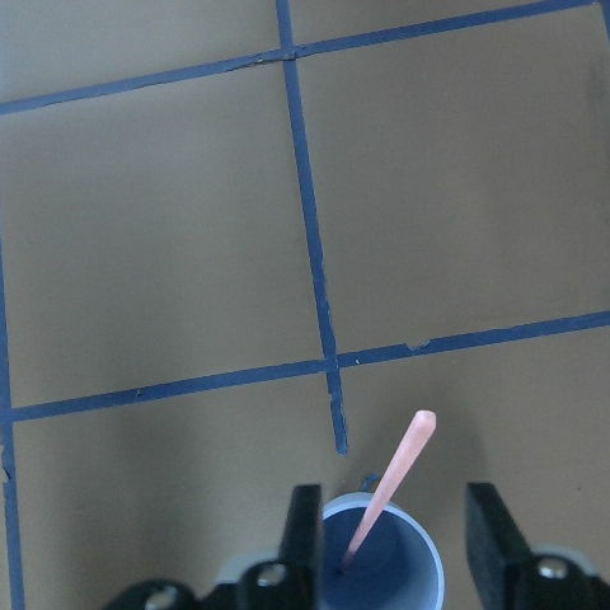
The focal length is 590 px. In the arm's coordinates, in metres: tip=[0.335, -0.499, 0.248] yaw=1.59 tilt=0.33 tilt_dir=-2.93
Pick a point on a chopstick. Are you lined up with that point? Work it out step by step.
Chopstick: at (393, 482)
Spot straight below the gripper: (394, 486)
Gap right in the image ~ 0.000 m
Gap up in the image ~ 0.002 m
Image right, in the arm's axes = (cos(yaw), sin(yaw)) = (cos(1.59), sin(1.59)) = (-0.019, 1.000)
Image up, in the arm's axes = (-sin(yaw), cos(yaw)) = (-1.000, -0.019)
Move = gap right * image right + gap up * image up = 0.000 * (-0.019, 1.000) + 0.002 * (-1.000, -0.019) = (-0.002, 0.000) m
Target = tip + move = (0.335, -0.499) + (-0.002, 0.000) = (0.333, -0.499) m
Length of the move = sqrt((-0.002)**2 + 0.000**2) = 0.002 m
Lined up (within 0.02 m)? 0.002 < 0.02, so yes
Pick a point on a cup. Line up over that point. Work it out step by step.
Cup: at (379, 572)
Spot straight below the gripper: (394, 486)
Gap right in the image ~ -0.012 m
Gap up in the image ~ -0.066 m
Image right, in the arm's axes = (cos(yaw), sin(yaw)) = (cos(1.59), sin(1.59)) = (-0.019, 1.000)
Image up, in the arm's axes = (-sin(yaw), cos(yaw)) = (-1.000, -0.019)
Move = gap right * image right + gap up * image up = -0.012 * (-0.019, 1.000) + (-0.066) * (-1.000, -0.019) = (0.066, -0.011) m
Target = tip + move = (0.335, -0.499) + (0.066, -0.011) = (0.401, -0.510) m
Length of the move = sqrt(0.066**2 + (-0.011)**2) = 0.067 m
Lined up before moving (within 0.02 m)? 0.067 >= 0.02, so no
